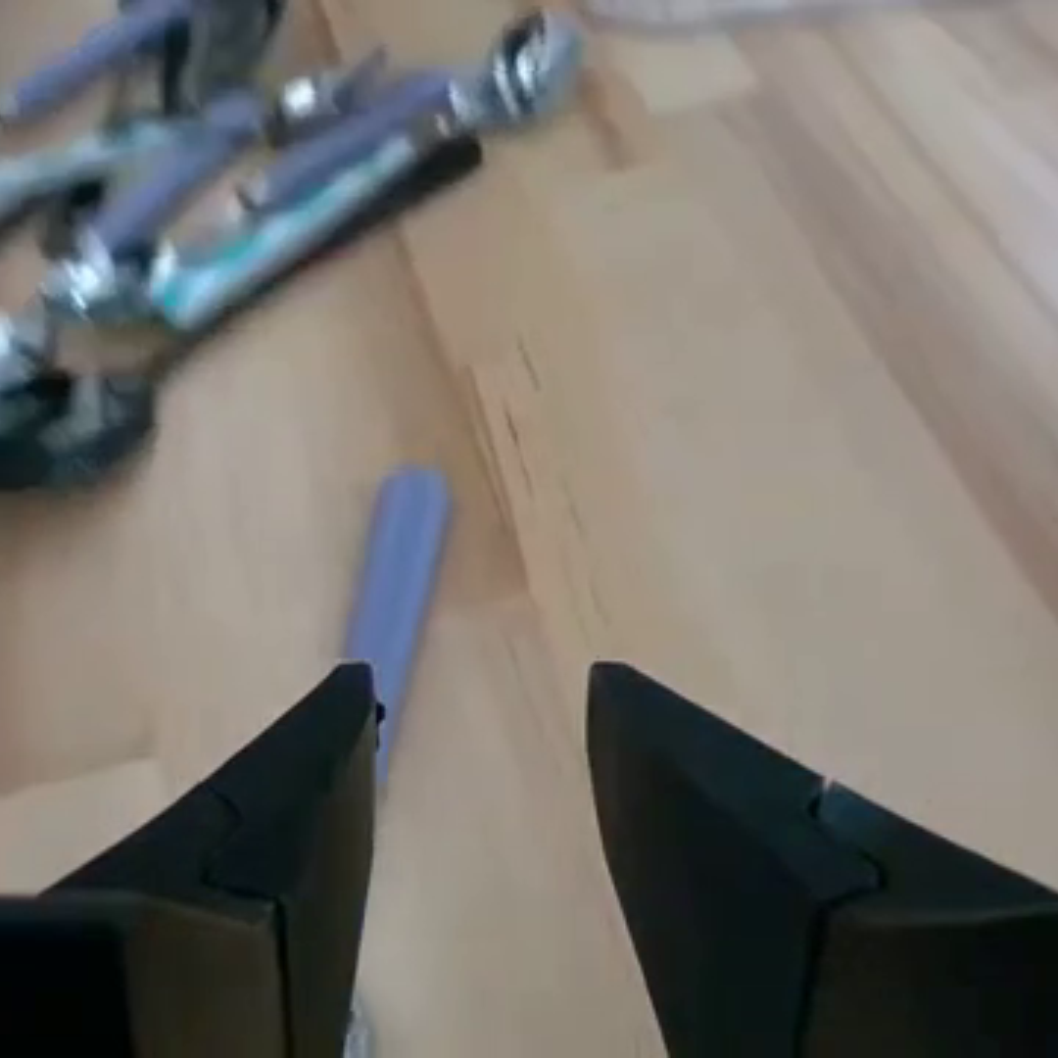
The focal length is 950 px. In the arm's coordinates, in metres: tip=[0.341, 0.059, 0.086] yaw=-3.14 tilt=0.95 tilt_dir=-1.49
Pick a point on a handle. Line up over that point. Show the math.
Handle: pixel (415, 495)
Going straight down, the gripper lands at: (509, 902)
Gap right in the image ~ -0.018 m
Gap up in the image ~ 0.099 m
Image right, in the arm's axes = (cos(yaw), sin(yaw)) = (cos(-3.14), sin(-3.14)) = (-1.000, -0.002)
Image up, in the arm's axes = (-sin(yaw), cos(yaw)) = (0.002, -1.000)
Move = gap right * image right + gap up * image up = -0.018 * (-1.000, -0.002) + 0.099 * (0.002, -1.000) = (0.018, -0.099) m
Goal = tip + move = (0.341, 0.059) + (0.018, -0.099) = (0.359, -0.040) m
Distance to move = sqrt(0.018**2 + (-0.099)**2) = 0.101 m
Lined up to begin with (within 0.02 m)? 0.101 >= 0.02, so no
